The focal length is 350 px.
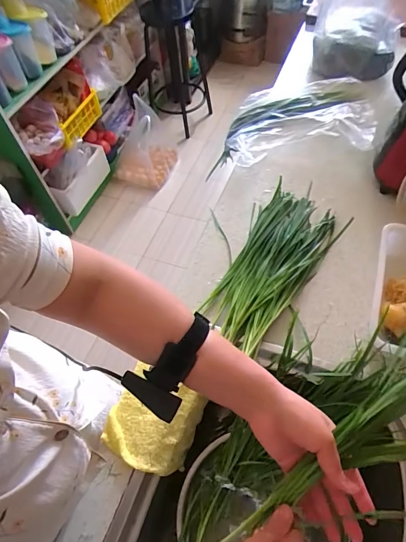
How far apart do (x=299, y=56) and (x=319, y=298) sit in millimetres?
845

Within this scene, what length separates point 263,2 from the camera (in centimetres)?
214.5

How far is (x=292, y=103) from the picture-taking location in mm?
939

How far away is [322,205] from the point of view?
772 millimetres

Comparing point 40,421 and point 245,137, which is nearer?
point 40,421

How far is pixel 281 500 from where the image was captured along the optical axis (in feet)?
1.204

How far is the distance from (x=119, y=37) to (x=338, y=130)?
4.239 ft

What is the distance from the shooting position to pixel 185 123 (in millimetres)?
1990

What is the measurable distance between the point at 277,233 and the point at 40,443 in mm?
555

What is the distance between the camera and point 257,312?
0.621 meters

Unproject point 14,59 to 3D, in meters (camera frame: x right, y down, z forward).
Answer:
(-0.637, -0.713, 1.233)

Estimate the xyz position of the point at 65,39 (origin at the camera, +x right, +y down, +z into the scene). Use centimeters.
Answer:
(-53.3, -89.4, 141.0)

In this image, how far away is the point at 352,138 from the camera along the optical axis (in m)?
0.874

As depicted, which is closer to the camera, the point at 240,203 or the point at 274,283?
the point at 274,283

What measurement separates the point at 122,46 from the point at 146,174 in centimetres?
57.1

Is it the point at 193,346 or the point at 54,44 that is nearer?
the point at 193,346

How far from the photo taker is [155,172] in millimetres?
1854

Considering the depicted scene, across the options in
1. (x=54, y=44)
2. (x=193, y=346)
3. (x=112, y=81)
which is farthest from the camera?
(x=112, y=81)

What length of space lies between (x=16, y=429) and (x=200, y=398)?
0.311m

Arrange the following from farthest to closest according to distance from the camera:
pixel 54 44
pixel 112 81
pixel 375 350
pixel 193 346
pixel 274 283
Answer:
1. pixel 112 81
2. pixel 54 44
3. pixel 274 283
4. pixel 375 350
5. pixel 193 346

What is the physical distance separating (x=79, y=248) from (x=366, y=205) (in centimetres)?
63.6

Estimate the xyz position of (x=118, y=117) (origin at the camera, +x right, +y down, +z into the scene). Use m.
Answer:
(-0.429, -0.779, 1.832)

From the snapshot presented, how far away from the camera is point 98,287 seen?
1.109 feet
